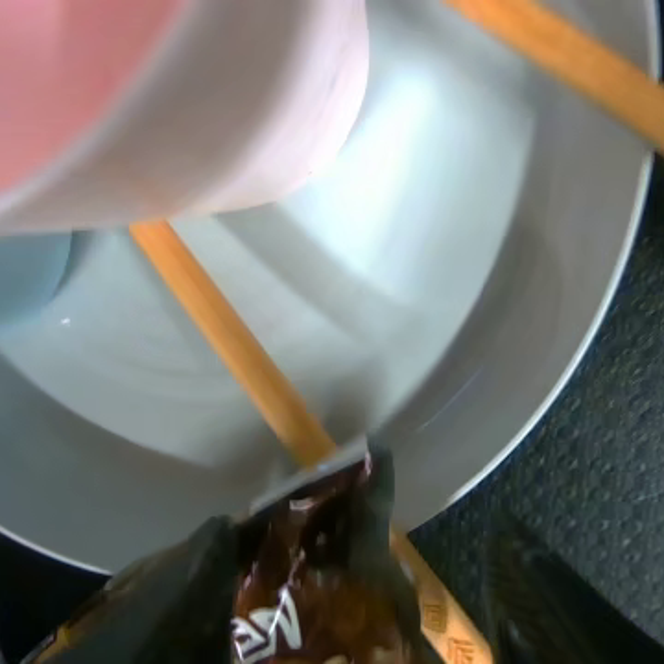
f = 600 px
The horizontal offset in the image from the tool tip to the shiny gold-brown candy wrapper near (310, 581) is 8 millimeters to the left.
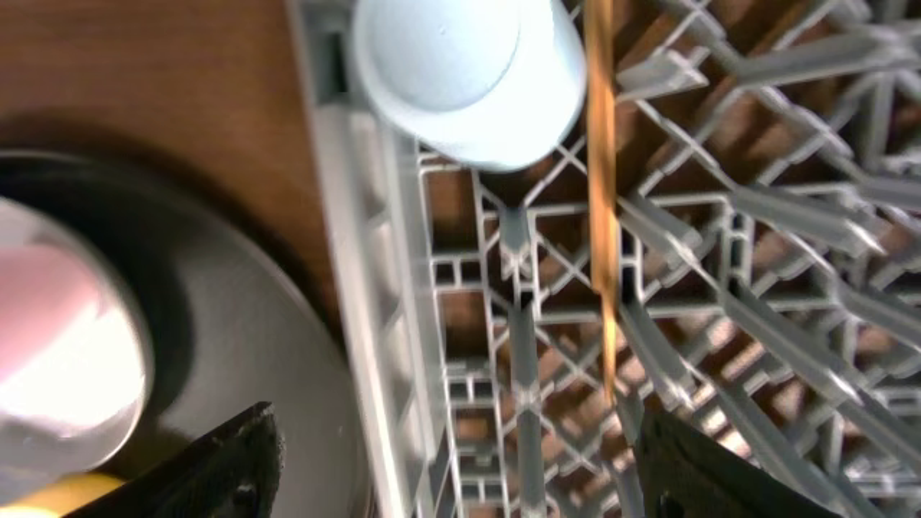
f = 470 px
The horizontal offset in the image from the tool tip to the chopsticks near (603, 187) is 65 millimeters to the right.
